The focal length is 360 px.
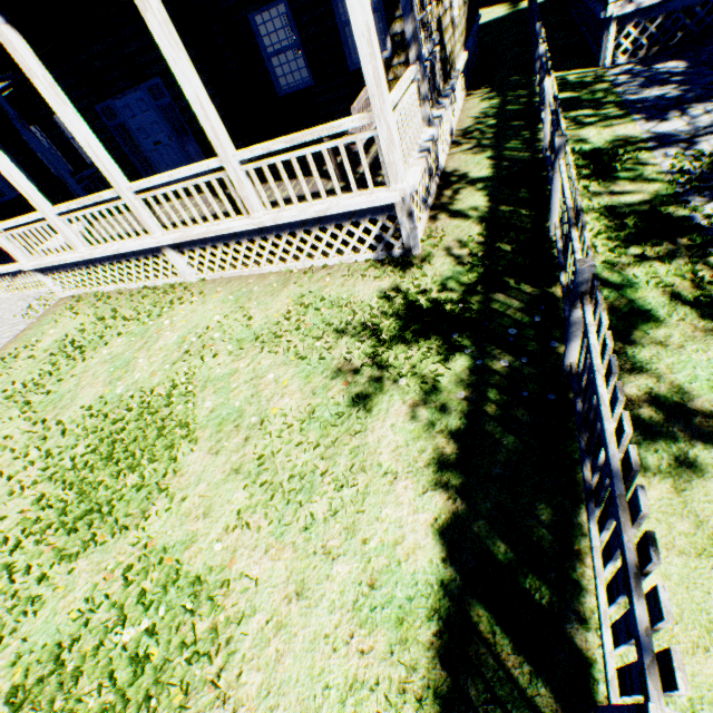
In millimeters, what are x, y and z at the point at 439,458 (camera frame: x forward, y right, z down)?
(3336, 777, 954)

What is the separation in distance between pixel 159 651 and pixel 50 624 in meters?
1.39

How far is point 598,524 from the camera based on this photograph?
2312mm

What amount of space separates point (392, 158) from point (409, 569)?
473 cm

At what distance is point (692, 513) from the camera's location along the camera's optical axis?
249 centimetres

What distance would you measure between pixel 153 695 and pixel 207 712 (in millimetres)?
527

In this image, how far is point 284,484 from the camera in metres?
3.66

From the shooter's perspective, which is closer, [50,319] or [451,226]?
[451,226]

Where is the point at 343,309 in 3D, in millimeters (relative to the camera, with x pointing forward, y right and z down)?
(5414, -195, -719)

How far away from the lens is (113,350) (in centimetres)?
684

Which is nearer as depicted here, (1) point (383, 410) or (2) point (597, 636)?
(2) point (597, 636)

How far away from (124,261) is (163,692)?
26.4 feet

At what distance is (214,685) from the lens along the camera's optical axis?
8.63 ft

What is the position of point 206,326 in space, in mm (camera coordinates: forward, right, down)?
(6332, -2661, -524)

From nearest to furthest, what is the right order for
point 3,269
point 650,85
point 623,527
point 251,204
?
1. point 623,527
2. point 251,204
3. point 650,85
4. point 3,269

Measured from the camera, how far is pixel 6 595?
12.5ft

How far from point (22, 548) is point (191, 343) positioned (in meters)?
3.31

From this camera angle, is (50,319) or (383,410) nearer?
(383,410)

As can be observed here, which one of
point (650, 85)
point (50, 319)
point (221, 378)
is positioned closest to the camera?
point (221, 378)

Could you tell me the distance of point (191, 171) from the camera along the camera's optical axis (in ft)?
19.0

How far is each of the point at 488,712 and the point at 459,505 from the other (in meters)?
1.24

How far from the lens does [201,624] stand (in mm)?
2996

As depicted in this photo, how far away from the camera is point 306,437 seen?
155 inches
